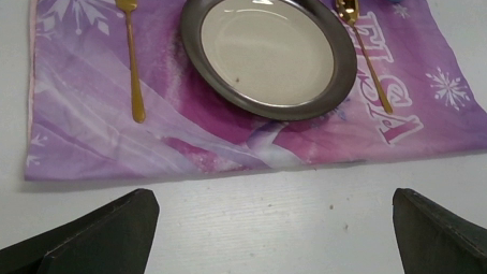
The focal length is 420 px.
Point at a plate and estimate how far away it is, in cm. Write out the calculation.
Pixel: (267, 45)
Edge pixels: (184, 5), (351, 88)
Span in pixels = sqrt((351 - 184)^2 + (88 - 5)^2) = 186 px
True span: about 22.1 cm
Distance = focal length * true span / span in pixels = 420 * 22.1 / 186 = 49.9 cm
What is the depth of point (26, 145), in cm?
38.3
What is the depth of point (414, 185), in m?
0.516
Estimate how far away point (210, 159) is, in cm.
42.2
